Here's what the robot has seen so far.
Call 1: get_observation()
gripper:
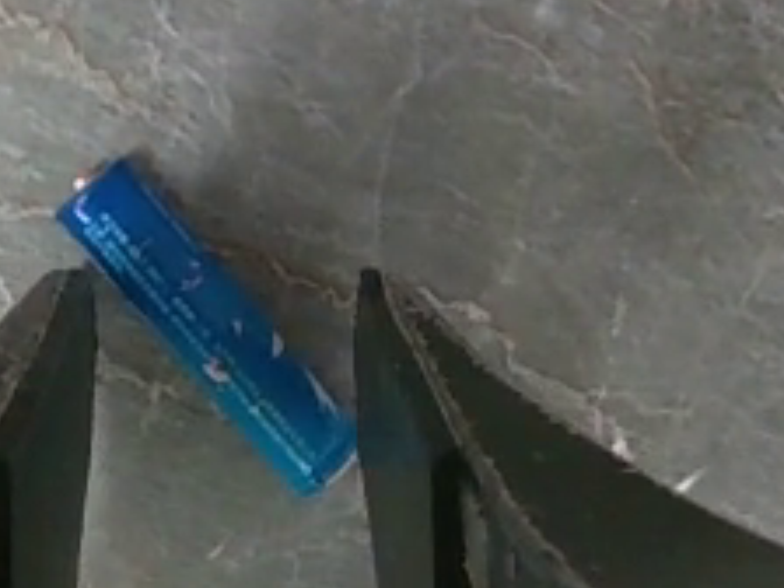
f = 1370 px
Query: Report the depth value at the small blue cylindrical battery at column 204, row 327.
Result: From where the picture was taken, the small blue cylindrical battery at column 204, row 327 is about 149 millimetres away.
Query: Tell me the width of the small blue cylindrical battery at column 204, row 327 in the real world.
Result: To fit around the small blue cylindrical battery at column 204, row 327, the fingers should spread 10 millimetres.
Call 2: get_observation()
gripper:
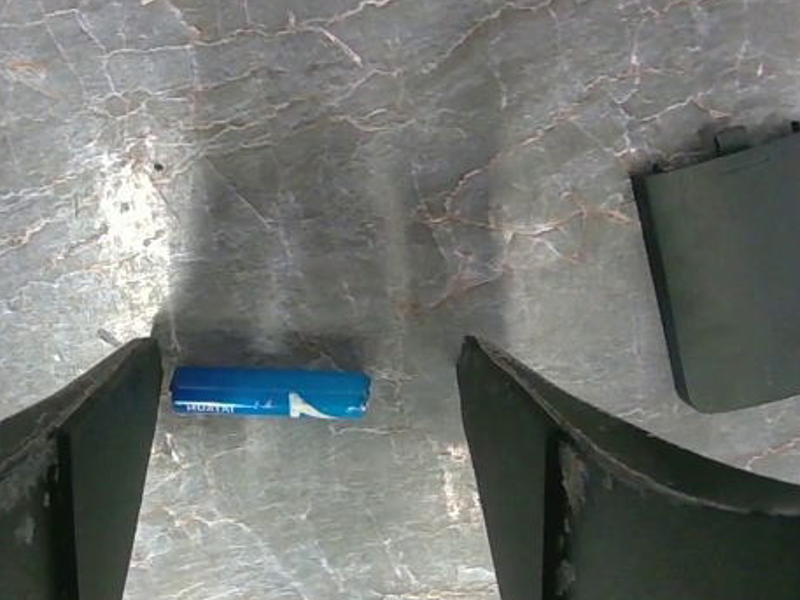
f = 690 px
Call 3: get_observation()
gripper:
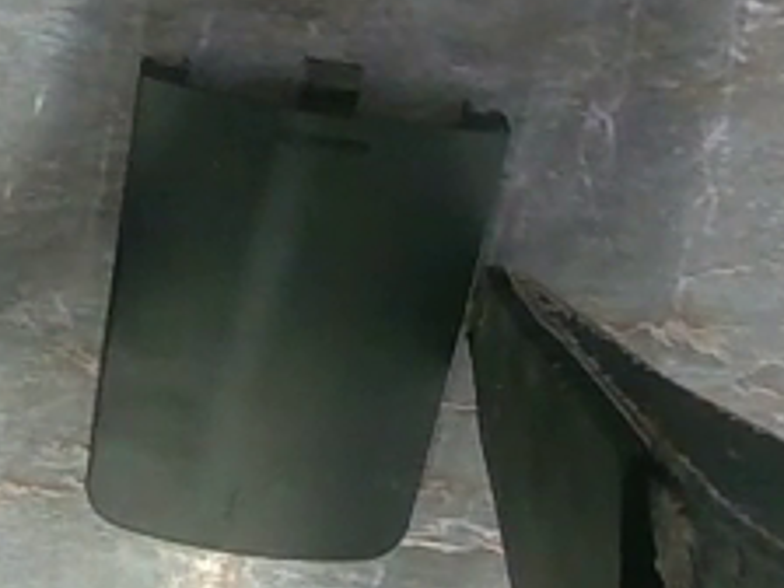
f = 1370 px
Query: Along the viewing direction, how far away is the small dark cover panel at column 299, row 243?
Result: As far as I can tell, the small dark cover panel at column 299, row 243 is 144 millimetres from the camera.
